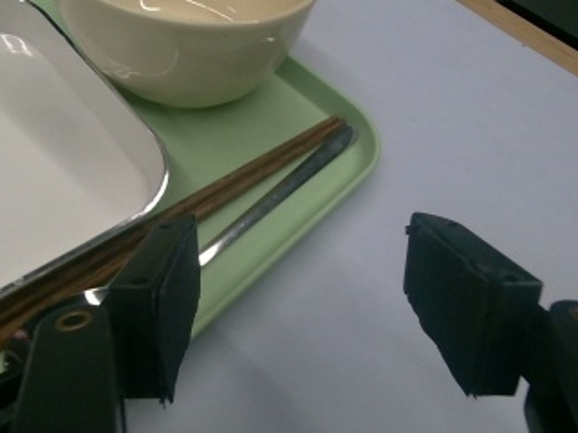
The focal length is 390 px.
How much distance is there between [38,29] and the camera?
0.201 metres

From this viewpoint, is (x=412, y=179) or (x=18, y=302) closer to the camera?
(x=18, y=302)

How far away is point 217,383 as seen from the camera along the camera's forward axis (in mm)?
138

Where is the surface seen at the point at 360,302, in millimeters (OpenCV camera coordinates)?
(30, 36, 168)

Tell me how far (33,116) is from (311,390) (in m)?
0.169

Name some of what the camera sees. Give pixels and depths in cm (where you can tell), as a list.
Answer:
- brown chopsticks [181, 208]
- spoon [284, 184]: 18.7 cm

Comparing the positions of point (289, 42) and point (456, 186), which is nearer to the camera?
point (289, 42)

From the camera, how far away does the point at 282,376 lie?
0.476ft

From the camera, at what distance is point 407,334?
0.166 m

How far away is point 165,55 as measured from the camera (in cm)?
14.4

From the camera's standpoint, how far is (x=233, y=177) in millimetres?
178

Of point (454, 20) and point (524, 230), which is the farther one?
point (454, 20)

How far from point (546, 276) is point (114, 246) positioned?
20.5cm

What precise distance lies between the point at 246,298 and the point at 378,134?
0.361ft

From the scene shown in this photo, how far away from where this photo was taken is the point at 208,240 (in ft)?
0.537

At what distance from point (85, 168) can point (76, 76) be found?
0.059 m

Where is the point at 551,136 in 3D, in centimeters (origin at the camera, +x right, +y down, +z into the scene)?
(17.6, -5.4, 27.1)

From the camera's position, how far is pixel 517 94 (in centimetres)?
28.9
